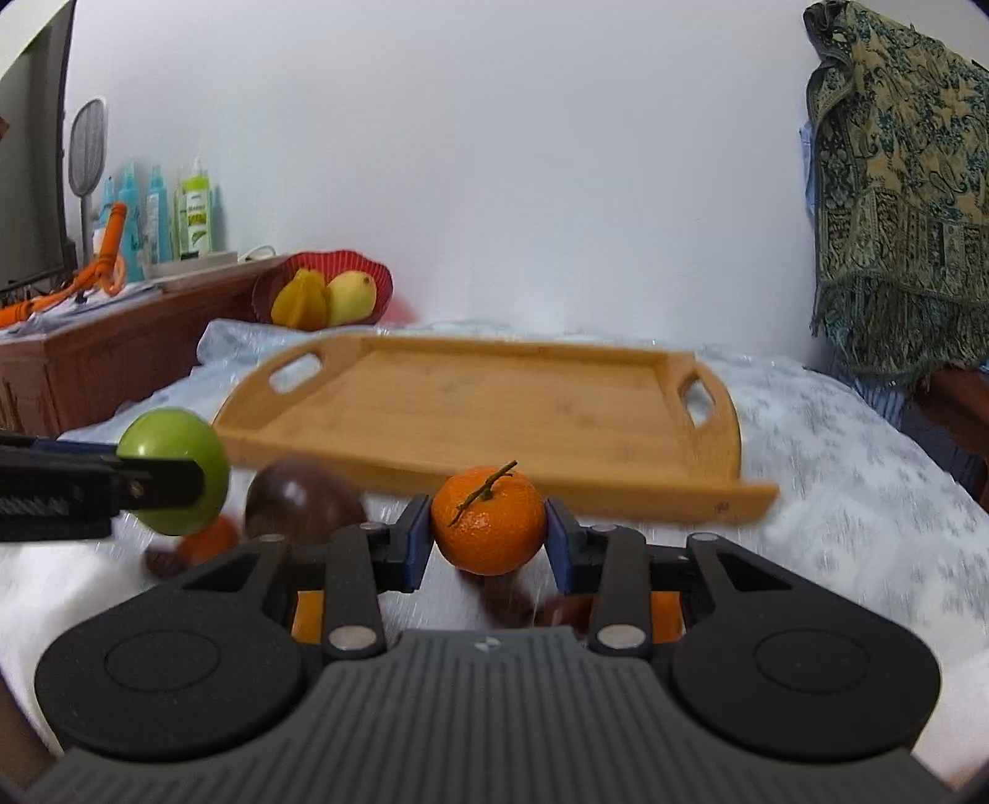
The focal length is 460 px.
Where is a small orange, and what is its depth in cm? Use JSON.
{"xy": [489, 534], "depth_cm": 12.4}
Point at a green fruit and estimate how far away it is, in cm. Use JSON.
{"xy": [166, 431], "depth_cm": 15.9}
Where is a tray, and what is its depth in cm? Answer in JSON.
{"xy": [396, 414], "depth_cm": 34.6}
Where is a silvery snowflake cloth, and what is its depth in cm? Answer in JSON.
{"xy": [866, 517], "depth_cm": 21.3}
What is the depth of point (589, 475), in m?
0.228
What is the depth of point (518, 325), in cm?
77.2
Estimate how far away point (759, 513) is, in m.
0.210
